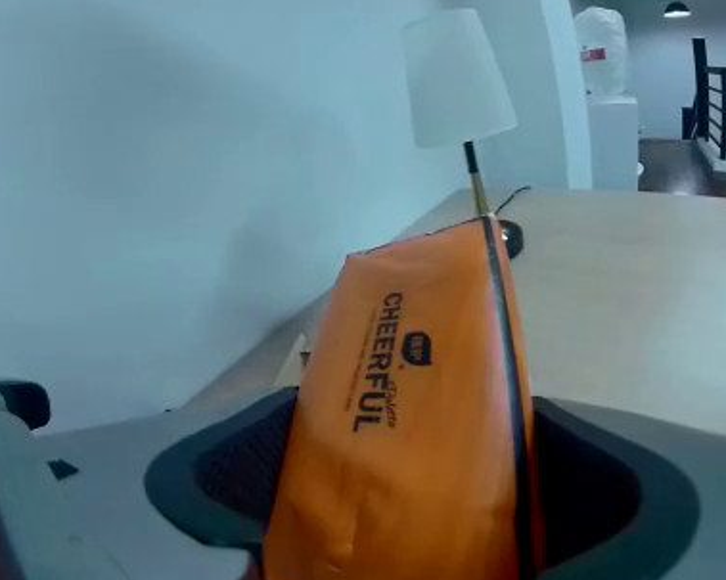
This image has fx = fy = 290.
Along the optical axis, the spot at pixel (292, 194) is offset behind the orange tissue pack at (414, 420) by 40.4 cm.
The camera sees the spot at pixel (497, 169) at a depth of 89.7 cm.
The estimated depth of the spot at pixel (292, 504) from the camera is 8.4 cm.
